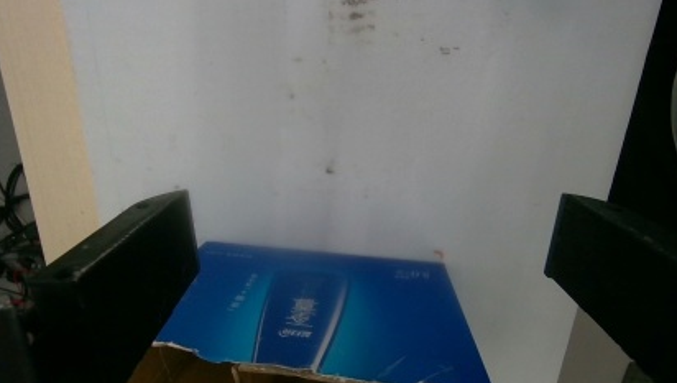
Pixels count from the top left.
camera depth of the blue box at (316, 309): 26.3 cm.
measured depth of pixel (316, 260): 33.7 cm.
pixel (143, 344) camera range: 7.5 cm.
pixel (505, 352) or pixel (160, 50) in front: Pixel (160, 50).
